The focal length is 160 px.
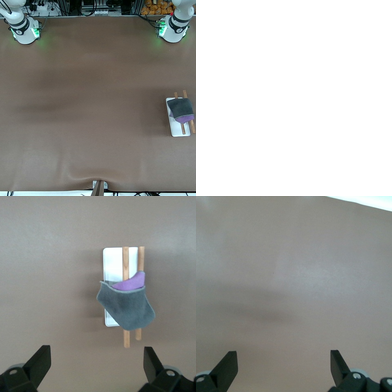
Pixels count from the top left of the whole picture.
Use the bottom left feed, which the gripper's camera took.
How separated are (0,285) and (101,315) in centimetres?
30.5

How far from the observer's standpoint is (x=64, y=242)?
44.4 centimetres

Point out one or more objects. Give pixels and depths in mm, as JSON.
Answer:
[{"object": "rack", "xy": [112, 265], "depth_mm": 463}, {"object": "towel", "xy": [127, 307], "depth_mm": 355}]

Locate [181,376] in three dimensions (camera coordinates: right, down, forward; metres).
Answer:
(0.059, 0.058, 0.106)

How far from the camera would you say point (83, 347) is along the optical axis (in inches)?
20.86

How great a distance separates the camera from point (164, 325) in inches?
20.90

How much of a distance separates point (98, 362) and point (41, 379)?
1.485ft

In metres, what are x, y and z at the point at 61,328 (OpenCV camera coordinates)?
(-0.115, 0.111, 0.508)

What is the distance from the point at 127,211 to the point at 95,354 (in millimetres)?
460

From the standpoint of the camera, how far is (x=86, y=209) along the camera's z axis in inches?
16.77

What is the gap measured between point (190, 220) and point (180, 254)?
0.10 m

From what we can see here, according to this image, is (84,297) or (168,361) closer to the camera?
(84,297)

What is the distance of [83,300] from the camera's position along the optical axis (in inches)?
19.25

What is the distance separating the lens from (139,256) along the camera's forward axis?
1.178 ft

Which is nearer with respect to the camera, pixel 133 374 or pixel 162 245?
pixel 162 245

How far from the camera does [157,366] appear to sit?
4.44 inches

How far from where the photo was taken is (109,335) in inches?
20.69

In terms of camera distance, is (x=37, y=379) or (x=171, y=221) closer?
(x=37, y=379)
